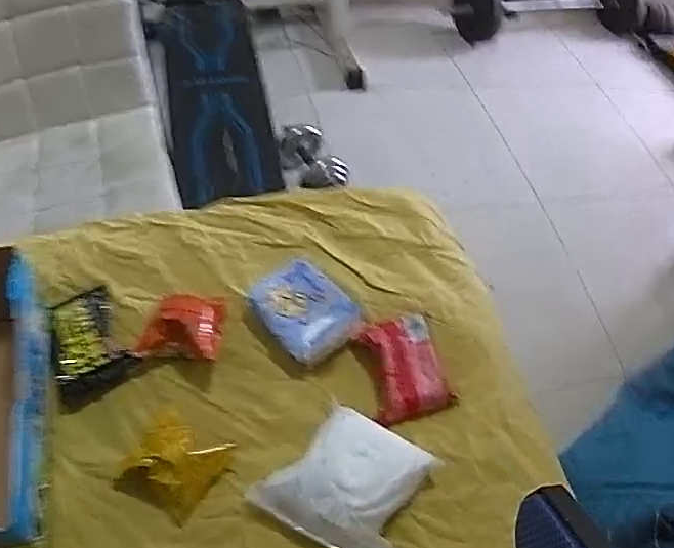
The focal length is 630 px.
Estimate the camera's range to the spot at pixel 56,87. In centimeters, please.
Roughly 115.5cm from the viewpoint.
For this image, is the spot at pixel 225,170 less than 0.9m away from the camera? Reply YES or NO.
NO.
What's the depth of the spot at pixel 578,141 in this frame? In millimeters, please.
That's 1989mm.
